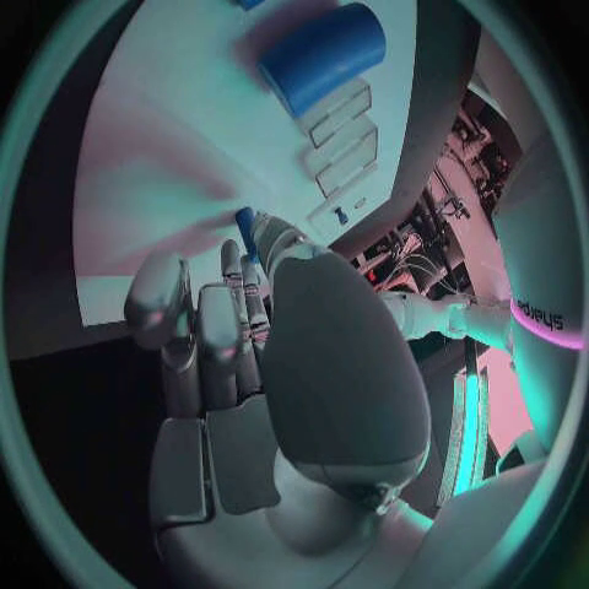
Operator: Work out how far the spot at x=322, y=198 is from the camera's viewpoint. Measure in cm. Leave out the unit.
Robot: 19.8
Operator: Work out how far the spot at x=225, y=184 is from the camera's viewpoint. Measure in cm. Leave out the unit.
Robot: 11.7
Operator: Work out how far the spot at x=308, y=147 is from the camera's viewpoint. Measure in cm. Leave out the unit.
Robot: 12.4
Operator: Work out how far the peg @ x=246, y=227 is from the camera's viewpoint. Measure in cm. Leave out the unit.
Robot: 14.3
Operator: Work out how far the spot at x=361, y=189 is from the camera's viewpoint. Measure in cm. Leave out the unit.
Robot: 21.5
Operator: Work out how far the spot at x=193, y=217 is from the camera's viewpoint. Measure in cm. Leave out the unit.
Robot: 12.5
